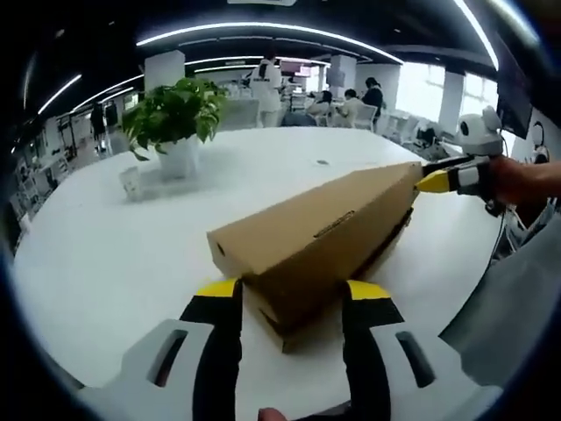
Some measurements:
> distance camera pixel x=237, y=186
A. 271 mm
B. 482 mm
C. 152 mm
B. 482 mm
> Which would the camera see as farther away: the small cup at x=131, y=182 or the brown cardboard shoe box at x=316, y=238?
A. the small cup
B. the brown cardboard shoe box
A. the small cup
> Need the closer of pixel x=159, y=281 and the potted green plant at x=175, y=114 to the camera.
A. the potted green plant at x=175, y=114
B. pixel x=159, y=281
B. pixel x=159, y=281
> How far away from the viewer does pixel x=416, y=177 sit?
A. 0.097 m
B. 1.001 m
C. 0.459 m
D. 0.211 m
D. 0.211 m
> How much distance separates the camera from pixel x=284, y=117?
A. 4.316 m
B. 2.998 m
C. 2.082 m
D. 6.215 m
B. 2.998 m
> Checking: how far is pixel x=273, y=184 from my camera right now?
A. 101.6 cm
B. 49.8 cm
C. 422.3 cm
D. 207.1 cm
B. 49.8 cm
